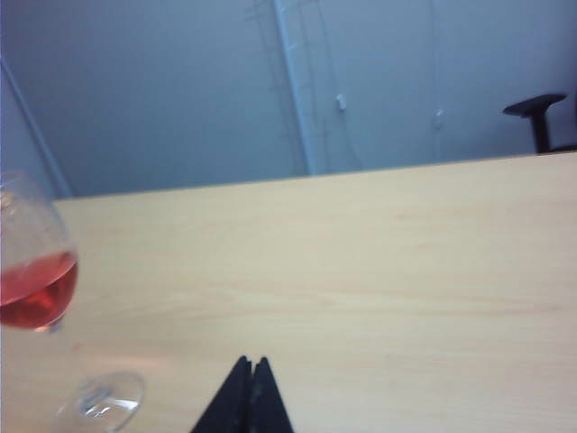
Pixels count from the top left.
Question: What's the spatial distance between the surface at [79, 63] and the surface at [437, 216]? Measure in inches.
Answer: Roughly 94.1 in in a straight line.

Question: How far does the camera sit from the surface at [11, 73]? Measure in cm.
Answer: That's 247.0 cm.

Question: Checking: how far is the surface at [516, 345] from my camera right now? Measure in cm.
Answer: Close to 31.7 cm.

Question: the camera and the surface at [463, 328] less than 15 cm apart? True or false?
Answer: False.

